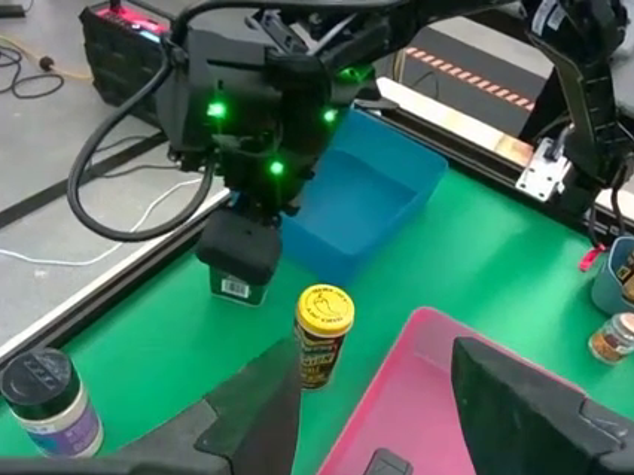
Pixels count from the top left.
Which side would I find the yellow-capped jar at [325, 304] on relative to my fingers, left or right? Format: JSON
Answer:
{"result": "left"}
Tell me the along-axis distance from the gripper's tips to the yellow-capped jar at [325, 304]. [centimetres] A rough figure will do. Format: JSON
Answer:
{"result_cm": 28}
